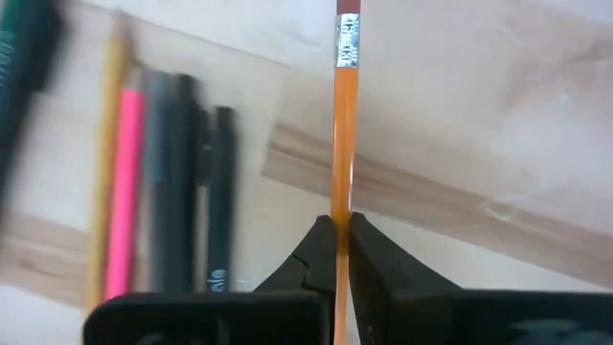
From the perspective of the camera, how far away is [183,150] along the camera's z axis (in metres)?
0.123

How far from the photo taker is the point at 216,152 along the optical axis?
126mm

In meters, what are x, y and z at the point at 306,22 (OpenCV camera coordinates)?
(0.000, -0.056, 0.114)

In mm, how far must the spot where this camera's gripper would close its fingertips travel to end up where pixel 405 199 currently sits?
33

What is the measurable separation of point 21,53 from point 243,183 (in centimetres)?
9.9

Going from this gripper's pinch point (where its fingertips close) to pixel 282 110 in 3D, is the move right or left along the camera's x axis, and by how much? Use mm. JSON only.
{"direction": "left", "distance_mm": 21}

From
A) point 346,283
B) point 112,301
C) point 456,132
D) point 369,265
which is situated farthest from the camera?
point 456,132

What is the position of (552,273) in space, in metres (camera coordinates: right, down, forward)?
(0.099, 0.040, 0.125)

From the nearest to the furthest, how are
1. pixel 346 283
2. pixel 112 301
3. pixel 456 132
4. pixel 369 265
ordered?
pixel 112 301
pixel 369 265
pixel 346 283
pixel 456 132

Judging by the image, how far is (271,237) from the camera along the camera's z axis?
5.20 inches

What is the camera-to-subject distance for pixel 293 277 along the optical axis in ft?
0.210

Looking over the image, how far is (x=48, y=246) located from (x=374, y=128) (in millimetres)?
156

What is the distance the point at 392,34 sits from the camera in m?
0.112

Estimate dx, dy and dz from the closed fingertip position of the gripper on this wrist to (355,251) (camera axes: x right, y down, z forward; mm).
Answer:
(2, 1, -28)

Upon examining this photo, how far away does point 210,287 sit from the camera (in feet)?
0.440

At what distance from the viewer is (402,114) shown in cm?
11.7

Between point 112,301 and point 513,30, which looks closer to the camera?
point 112,301

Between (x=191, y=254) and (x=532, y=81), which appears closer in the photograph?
(x=532, y=81)

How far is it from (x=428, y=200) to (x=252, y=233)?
0.073 m

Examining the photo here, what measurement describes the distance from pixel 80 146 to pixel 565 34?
19.1cm

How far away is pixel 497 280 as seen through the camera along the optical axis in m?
0.128

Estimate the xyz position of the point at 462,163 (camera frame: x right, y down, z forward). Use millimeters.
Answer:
(59, -5, 119)

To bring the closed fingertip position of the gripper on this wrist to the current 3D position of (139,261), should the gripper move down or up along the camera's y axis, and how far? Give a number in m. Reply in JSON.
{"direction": "down", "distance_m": 0.020}

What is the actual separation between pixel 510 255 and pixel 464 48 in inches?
3.29

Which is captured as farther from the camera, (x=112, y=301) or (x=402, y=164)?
(x=402, y=164)

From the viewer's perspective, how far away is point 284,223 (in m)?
0.130

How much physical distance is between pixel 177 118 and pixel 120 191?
0.040 meters
